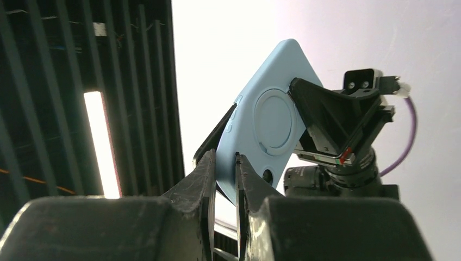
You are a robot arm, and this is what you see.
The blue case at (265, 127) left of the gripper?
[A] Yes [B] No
B
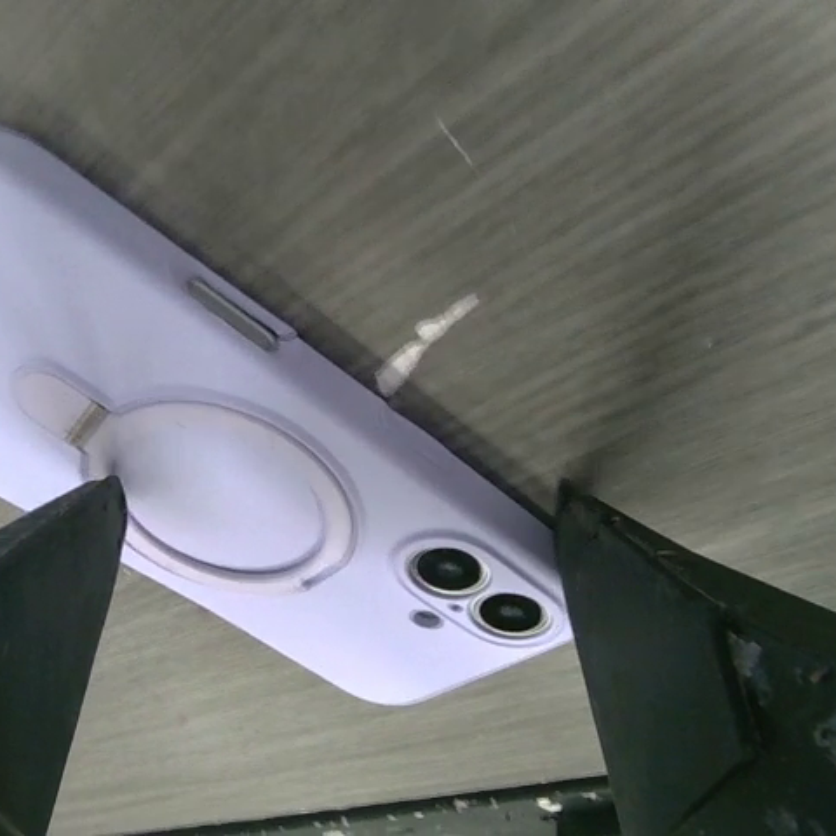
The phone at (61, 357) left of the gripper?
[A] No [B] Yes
B
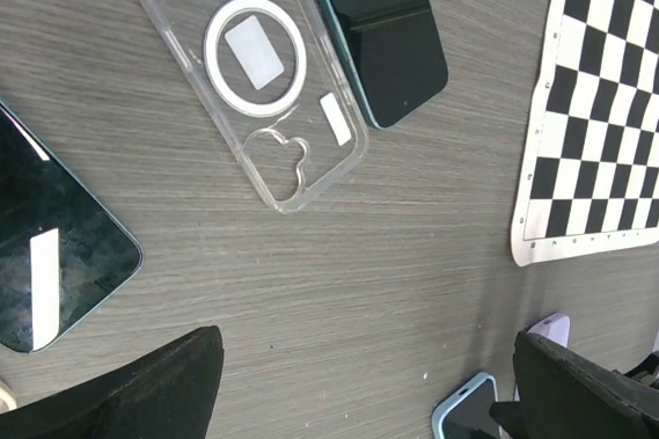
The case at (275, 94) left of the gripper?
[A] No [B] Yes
B
